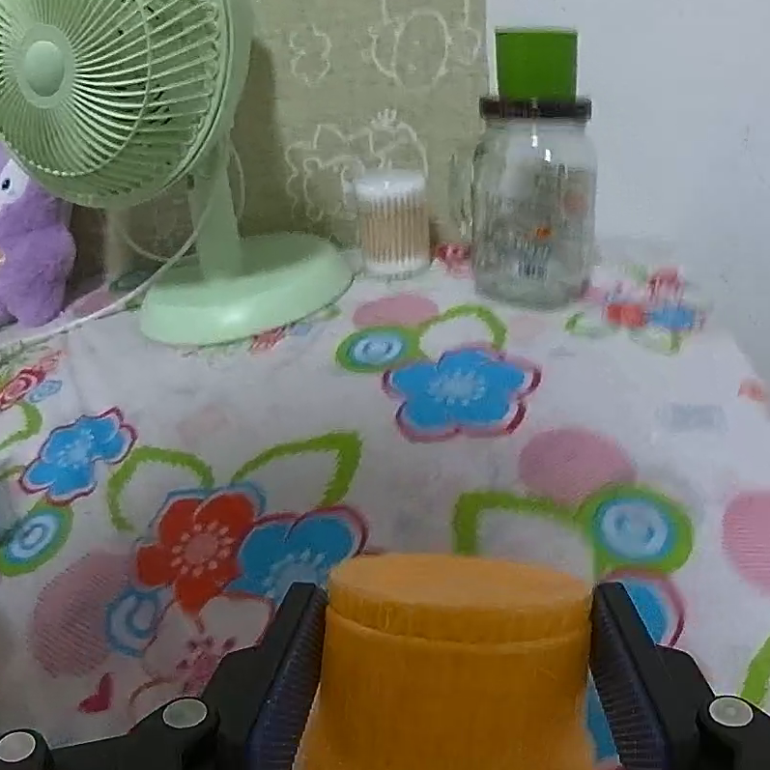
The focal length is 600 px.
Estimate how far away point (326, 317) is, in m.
0.398
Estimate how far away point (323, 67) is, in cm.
41.4
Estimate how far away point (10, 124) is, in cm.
25.3
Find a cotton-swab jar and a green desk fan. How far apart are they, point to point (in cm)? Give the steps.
Cotton-swab jar: pixel (393, 202), depth ≈ 41.1 cm
Green desk fan: pixel (114, 14), depth ≈ 20.3 cm
Offset in the image plane ≈ 13.2 cm
Depth offset = 41.1 − 20.3 = 20.8 cm
Straight-line distance = √(offset in the image plane² + depth offset²) = √(13.2² + 20.8²) = 24.6 cm
